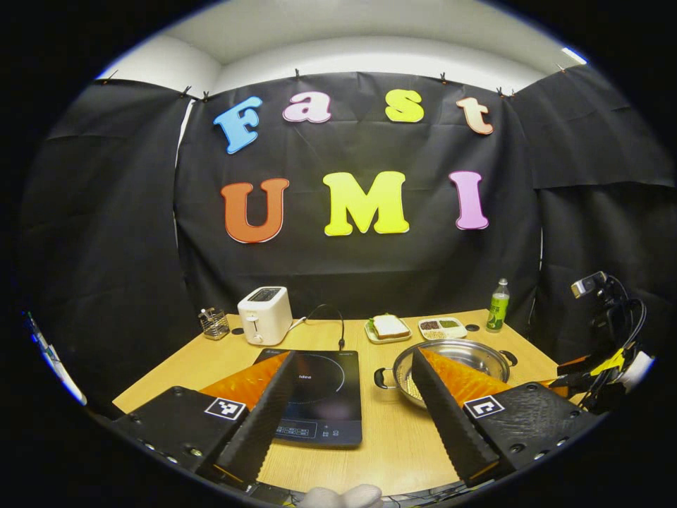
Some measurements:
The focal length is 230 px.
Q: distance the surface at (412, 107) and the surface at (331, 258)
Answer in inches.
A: 34.3
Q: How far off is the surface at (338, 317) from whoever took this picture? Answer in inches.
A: 33.2
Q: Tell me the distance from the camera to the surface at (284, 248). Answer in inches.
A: 34.2
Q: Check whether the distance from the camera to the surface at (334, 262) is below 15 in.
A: No
